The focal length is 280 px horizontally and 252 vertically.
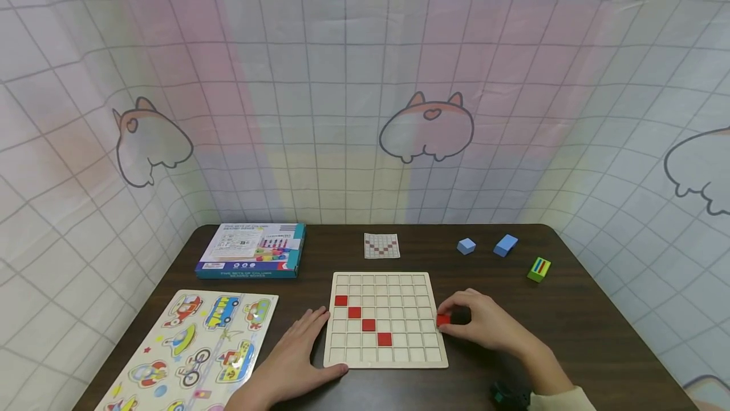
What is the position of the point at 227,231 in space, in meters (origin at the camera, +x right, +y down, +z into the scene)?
(-0.362, 0.073, 0.745)

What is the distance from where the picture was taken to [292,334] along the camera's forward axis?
51.1cm

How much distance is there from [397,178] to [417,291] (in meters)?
0.300

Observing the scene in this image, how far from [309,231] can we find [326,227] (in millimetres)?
50

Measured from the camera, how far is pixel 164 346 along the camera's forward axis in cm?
53.4

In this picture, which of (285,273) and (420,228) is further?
(420,228)

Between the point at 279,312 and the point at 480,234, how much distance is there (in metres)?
0.562

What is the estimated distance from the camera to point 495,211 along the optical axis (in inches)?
31.13

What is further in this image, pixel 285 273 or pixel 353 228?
pixel 353 228

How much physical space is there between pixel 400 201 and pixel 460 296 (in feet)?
1.053

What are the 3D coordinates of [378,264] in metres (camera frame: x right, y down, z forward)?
(0.032, 0.163, 0.709)

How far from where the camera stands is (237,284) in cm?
64.5

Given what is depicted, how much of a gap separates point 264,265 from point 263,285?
1.95 inches

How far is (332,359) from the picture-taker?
1.686 ft

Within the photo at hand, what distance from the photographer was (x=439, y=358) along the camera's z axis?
0.516 meters

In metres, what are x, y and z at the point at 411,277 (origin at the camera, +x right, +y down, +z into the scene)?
(0.106, 0.185, 0.664)

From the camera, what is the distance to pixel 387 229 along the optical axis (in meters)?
0.802

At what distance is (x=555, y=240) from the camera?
792mm

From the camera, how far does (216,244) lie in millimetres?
707

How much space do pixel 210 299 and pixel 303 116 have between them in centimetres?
48.0

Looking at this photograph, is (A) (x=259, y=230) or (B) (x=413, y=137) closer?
(B) (x=413, y=137)
